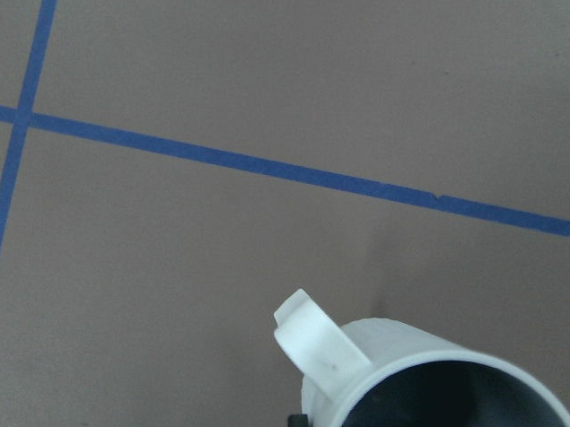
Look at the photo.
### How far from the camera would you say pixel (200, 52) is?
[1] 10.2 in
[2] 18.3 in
[1]

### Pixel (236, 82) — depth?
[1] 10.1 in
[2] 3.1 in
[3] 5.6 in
[1]

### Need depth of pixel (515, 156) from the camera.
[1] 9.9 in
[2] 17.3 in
[1]

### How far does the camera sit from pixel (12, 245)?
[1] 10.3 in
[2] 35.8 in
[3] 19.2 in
[1]

